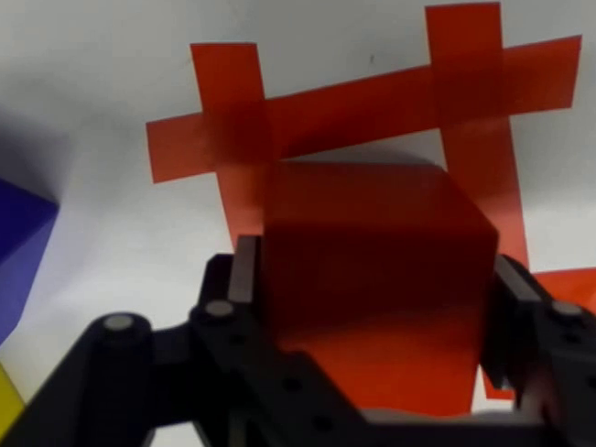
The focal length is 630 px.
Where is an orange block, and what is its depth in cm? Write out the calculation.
Position in the image: (380, 240)
Opposite edges: (263, 283), (485, 293)
Span in the image = sqrt((485 - 263)^2 + (293 - 283)^2) = 222 px
Real span ≈ 4.9 cm
Distance from the camera = focal length * real span / span in the image = 630 * 4.9 / 222 = 13.9 cm
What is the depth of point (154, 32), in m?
0.175
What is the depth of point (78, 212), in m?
0.197
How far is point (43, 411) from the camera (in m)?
0.097
